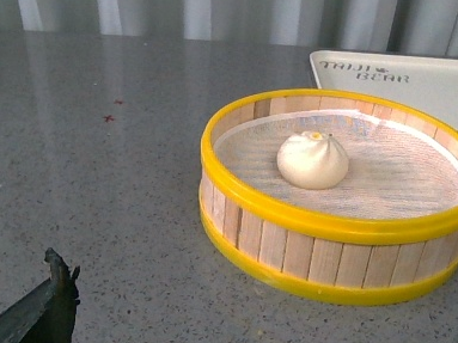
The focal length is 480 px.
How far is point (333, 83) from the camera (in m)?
0.689
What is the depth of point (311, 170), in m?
0.369
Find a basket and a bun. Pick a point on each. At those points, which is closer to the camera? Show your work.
Basket: pixel (343, 251), depth ~ 29.4 cm
Bun: pixel (313, 160), depth ~ 36.8 cm
Depths: 29.4 < 36.8
Answer: basket
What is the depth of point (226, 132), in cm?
41.8
